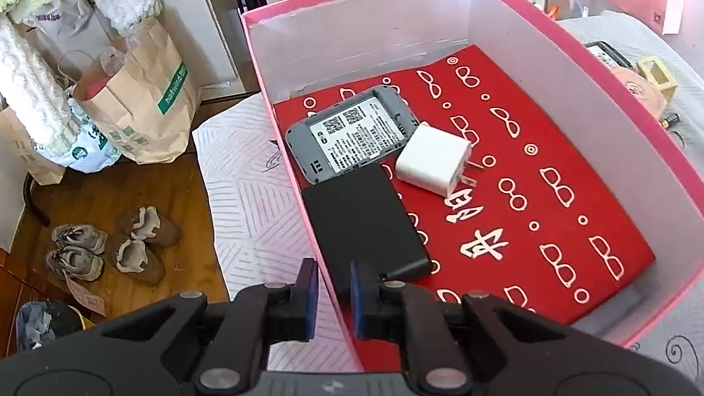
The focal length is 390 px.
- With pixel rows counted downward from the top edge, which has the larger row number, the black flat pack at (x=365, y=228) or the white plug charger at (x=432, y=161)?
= the black flat pack
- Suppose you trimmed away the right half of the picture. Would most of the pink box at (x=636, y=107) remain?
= no
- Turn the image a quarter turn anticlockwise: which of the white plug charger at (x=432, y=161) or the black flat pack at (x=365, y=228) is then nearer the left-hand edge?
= the white plug charger
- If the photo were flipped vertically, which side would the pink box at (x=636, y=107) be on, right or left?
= right
